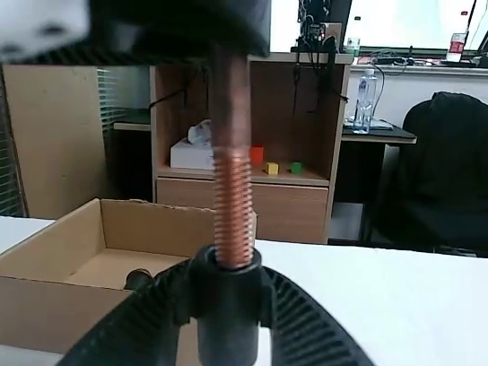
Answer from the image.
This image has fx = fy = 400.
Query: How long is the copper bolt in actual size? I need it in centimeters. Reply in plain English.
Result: It measures roughly 6 centimetres.
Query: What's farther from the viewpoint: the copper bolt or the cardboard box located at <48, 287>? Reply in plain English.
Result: That's the cardboard box.
